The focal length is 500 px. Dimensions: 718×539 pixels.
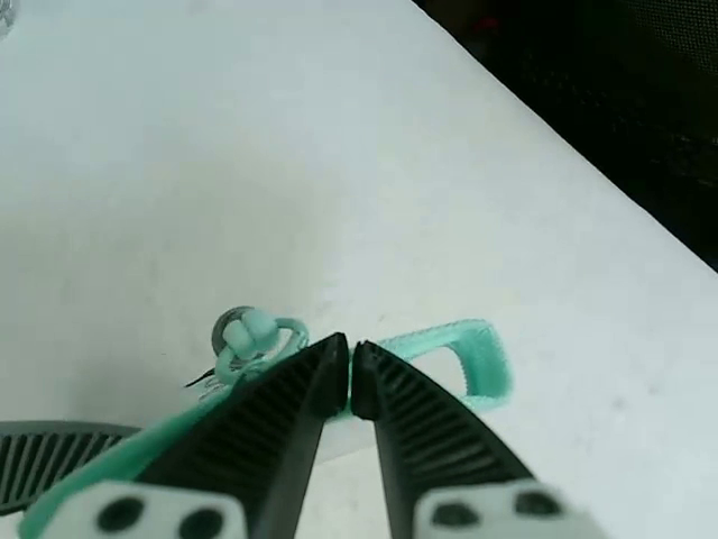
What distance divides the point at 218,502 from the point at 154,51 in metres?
0.367

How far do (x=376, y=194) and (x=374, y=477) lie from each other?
190mm

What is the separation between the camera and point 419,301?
1.153ft

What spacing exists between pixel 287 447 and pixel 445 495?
0.105 feet

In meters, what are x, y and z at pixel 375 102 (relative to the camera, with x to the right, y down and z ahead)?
(0.006, -0.128, 0.387)

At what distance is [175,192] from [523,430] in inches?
11.10

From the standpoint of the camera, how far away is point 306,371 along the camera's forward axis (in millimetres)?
123

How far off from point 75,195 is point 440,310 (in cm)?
25.0

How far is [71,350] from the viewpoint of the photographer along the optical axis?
0.983ft

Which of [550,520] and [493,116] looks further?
[493,116]

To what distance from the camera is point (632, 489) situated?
34.6 centimetres

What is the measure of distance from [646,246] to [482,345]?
0.966 ft

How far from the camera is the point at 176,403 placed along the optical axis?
305 mm

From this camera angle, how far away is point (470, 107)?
403mm

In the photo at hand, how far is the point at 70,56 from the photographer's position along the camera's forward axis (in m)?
0.348

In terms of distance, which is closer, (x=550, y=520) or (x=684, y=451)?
(x=550, y=520)

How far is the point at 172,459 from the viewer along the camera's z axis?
0.294 feet

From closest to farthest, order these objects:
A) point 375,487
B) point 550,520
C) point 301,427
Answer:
point 550,520 < point 301,427 < point 375,487

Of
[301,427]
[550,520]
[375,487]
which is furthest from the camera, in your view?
[375,487]

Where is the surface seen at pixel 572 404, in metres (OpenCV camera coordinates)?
(0.142, 0.094, 0.353)

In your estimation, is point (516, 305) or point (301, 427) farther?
point (516, 305)

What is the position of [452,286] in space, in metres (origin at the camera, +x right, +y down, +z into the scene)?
(0.060, 0.012, 0.359)

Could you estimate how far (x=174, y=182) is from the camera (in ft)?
1.114
